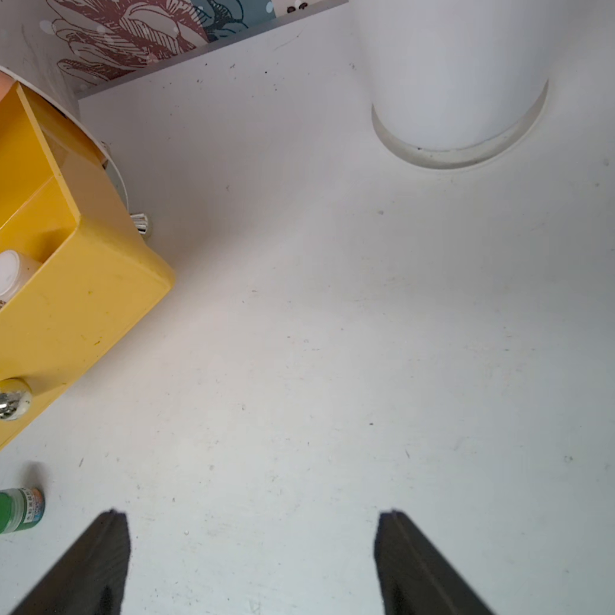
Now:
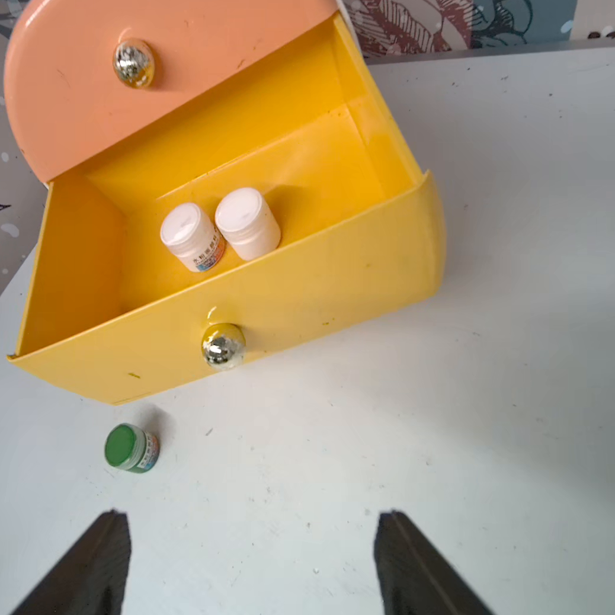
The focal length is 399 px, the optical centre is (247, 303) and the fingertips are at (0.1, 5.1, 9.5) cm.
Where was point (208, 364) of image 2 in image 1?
[3, 419]
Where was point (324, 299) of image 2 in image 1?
[76, 328]
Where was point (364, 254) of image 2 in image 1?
[78, 286]
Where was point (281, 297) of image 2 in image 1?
[34, 342]
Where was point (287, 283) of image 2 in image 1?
[28, 331]
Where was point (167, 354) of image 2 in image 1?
out of view
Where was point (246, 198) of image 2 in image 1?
[6, 260]
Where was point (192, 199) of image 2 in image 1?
out of view
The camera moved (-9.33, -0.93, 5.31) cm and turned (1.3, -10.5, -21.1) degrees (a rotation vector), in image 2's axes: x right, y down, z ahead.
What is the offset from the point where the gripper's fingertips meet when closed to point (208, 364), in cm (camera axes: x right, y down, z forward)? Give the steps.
Same point in image 1: (3, 419)
Lens distortion: small
Corrected for the turn = (3, 419) rotated by (-1.3, 10.5, 21.1) degrees = (68, 343)
Shift in x = 68 - 208 = -140 px
Pixels from centre = 68 - 247 = -179 px
Depth = (focal length × move right - pixels from centre × move ahead) / shift = (399 × (-9.33) - (-179) × 5.31) / (-140) = (-3722.67 - (-950.49)) / (-140) = -2772.18 / (-140) = 19.8 cm
Right of the camera ≈ -1.9 cm
Down from the camera ≈ 2.8 cm
Offset = (right, down, depth) - fingertips = (-1.9, 2.8, 19.8) - (0.1, 5.1, 9.5) = (-2.0, -2.3, 10.3) cm
Is that point where the fingertips would close? no
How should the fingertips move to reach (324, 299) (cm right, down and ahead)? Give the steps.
Same point in image 1: (76, 328)
Lens distortion: small
Corrected for the turn = (76, 328) rotated by (-1.3, 10.5, 21.1) degrees = (156, 288)
Shift in x = 156 - 324 = -168 px
Pixels from centre = 156 - 247 = -91 px
Depth = (focal length × move right - pixels from centre × move ahead) / shift = (399 × (-9.33) - (-91) × 5.31) / (-168) = (-3722.67 - (-483.21)) / (-168) = -3239.46 / (-168) = 19.3 cm
Right of the camera = (x - centre x) × depth / focal length = (324 - 247) × 19.3 / 399 = 3.7 cm
Down from the camera = (y - centre y) × depth / focal length = (299 - 303) × 19.3 / 399 = -0.2 cm
Offset = (right, down, depth) - fingertips = (3.7, -0.2, 19.3) - (0.1, 5.1, 9.5) = (3.6, -5.3, 9.8) cm
Is that point where the fingertips would close? no
